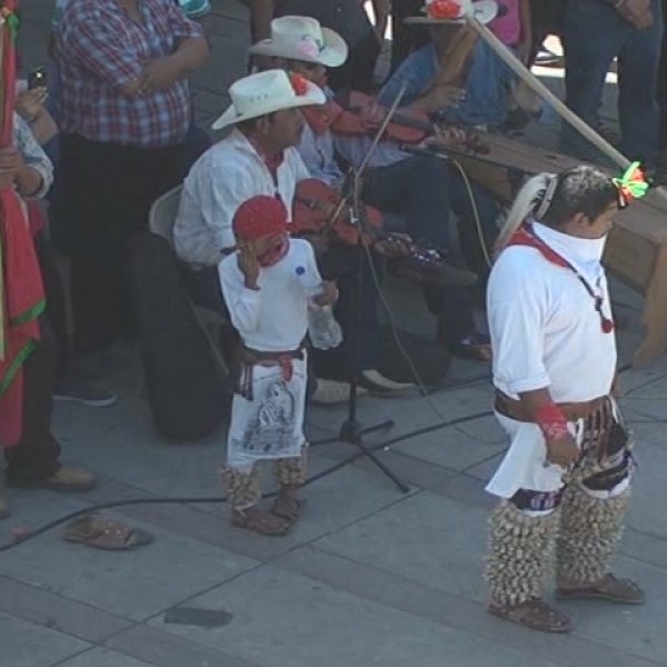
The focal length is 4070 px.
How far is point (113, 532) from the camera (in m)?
13.625
